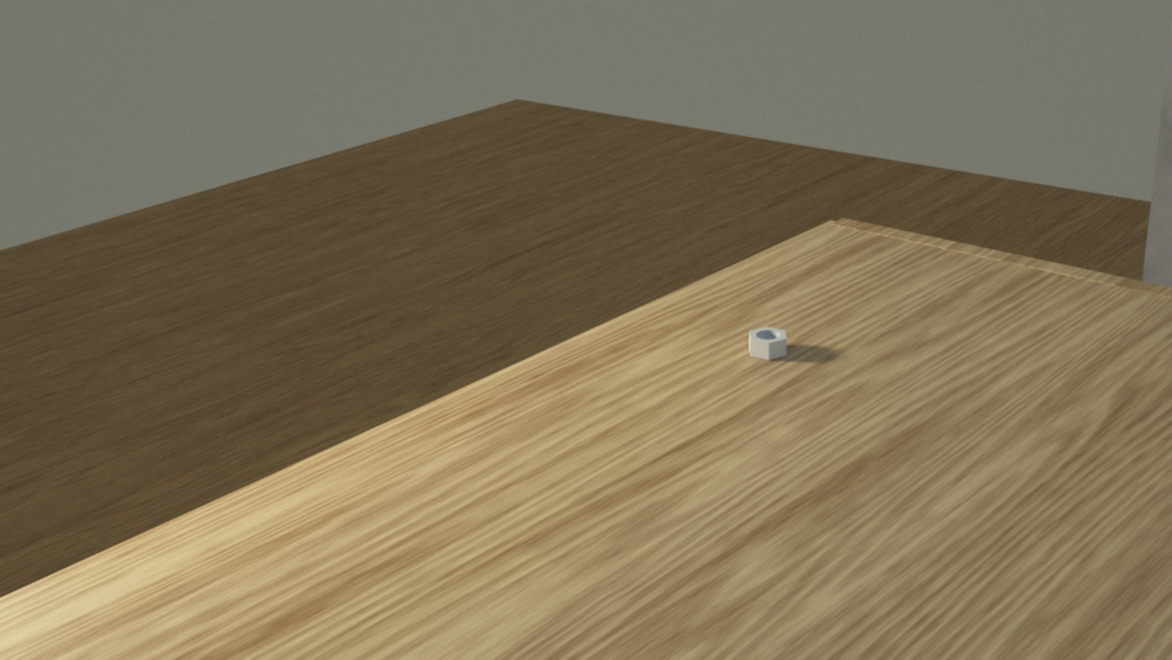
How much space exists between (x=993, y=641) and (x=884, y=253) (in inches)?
10.78

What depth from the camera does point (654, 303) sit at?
534 millimetres

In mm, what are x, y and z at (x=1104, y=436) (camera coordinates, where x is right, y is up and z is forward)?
(158, -33, 414)

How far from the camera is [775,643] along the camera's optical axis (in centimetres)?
32.7

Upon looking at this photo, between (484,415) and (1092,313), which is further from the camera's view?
(1092,313)

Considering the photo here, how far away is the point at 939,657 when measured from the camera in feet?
1.045

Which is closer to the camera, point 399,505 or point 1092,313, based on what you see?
point 399,505

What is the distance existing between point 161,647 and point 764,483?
17.3 centimetres

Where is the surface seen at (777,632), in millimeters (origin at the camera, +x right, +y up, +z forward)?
(47, -74, 331)

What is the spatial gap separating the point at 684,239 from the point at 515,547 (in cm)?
425.8

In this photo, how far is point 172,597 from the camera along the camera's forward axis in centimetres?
35.9

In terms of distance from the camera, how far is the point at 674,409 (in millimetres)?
447

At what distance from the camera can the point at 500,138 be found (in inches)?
235.11

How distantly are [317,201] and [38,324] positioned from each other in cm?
133.1

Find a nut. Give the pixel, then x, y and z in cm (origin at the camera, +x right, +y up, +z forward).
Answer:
(768, 343), at (6.4, -0.5, 47.6)

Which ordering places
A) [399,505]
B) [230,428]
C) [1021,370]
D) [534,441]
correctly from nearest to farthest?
1. [399,505]
2. [534,441]
3. [1021,370]
4. [230,428]

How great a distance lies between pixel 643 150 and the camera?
5.670 metres

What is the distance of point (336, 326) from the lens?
4037 mm
